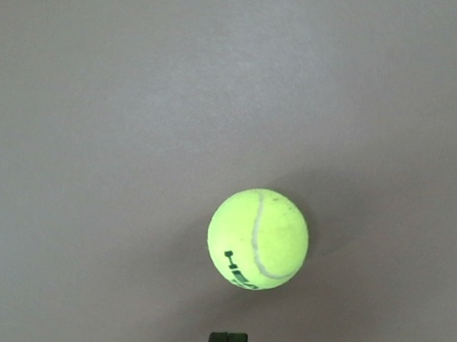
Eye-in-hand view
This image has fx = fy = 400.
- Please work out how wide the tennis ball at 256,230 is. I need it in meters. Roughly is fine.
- 0.06 meters
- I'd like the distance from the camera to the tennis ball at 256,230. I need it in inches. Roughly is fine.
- 9 inches
